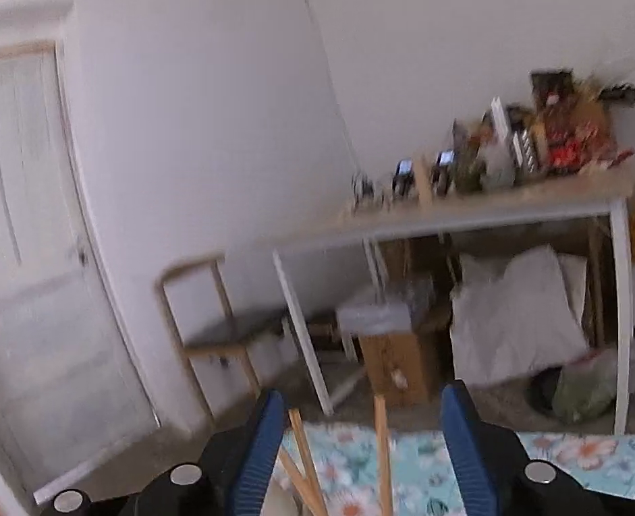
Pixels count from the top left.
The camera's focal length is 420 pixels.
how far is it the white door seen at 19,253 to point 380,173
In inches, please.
82.1 in.
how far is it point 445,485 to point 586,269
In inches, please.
48.9 in.
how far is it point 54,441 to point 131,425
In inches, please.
15.9 in.
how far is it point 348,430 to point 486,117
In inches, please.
70.5 in.
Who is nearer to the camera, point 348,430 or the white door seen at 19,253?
Point 348,430.
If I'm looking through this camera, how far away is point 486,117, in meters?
1.863 m.
